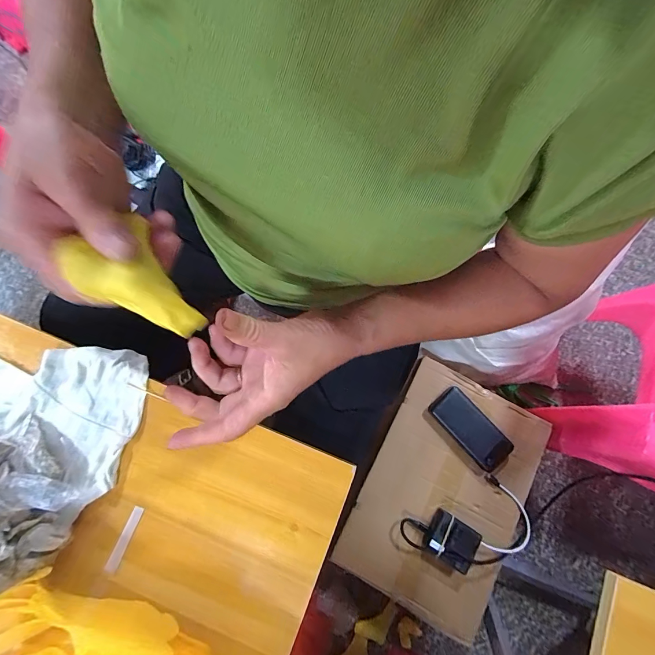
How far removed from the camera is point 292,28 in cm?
15.3

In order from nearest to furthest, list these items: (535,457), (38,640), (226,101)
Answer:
(226,101), (38,640), (535,457)

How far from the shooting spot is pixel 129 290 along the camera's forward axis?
17.8 cm

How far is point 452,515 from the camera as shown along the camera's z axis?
61.4 centimetres

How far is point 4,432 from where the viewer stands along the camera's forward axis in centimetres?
33.5

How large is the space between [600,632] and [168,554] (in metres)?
0.391

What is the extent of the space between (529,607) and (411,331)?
0.888 meters

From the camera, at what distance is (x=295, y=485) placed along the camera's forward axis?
1.114 feet

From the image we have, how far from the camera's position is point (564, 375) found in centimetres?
86.8

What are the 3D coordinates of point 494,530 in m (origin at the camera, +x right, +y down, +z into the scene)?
(0.304, 0.370, 0.617)

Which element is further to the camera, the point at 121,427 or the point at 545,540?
the point at 545,540

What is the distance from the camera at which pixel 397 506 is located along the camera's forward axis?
636 mm

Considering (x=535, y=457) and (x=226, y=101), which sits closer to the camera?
(x=226, y=101)

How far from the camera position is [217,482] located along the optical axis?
1.103ft

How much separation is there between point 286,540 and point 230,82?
369 millimetres

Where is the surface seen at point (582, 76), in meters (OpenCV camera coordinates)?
(0.100, -0.098, 0.133)

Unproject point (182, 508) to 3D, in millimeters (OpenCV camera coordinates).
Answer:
(-141, 176, 331)

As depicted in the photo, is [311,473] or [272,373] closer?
[272,373]

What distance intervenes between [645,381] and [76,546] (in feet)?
2.672

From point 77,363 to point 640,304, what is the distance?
922 millimetres

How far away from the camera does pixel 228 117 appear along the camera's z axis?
19.1 centimetres

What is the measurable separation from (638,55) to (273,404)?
0.815 feet

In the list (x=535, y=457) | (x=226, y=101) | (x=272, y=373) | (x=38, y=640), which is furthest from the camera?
(x=535, y=457)
